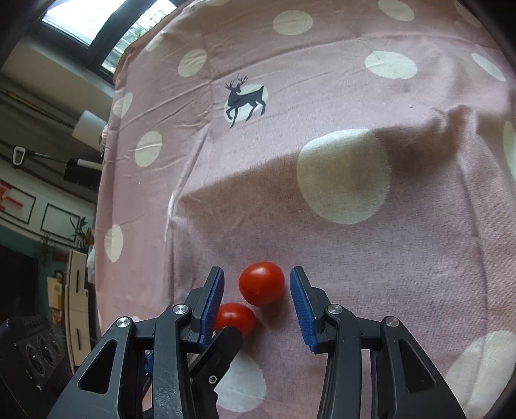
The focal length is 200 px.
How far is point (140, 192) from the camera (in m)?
0.284
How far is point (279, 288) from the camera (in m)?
0.122
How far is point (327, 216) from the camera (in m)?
0.129
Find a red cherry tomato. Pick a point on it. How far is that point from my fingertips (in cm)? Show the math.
Where the fingertips would meet: at (258, 275), depth ≈ 12.9 cm
Red cherry tomato: at (262, 281), depth ≈ 12.1 cm
Ahead = object depth - fingertip depth = 12.1 - 12.9 = -0.8 cm
Right of the fingertips ≈ 0.2 cm
Down from the fingertips ≈ 0.2 cm
Straight-line distance = √(ahead² + right² + down²) = √((-0.8)² + 0.2² + 0.2²) = 0.8 cm
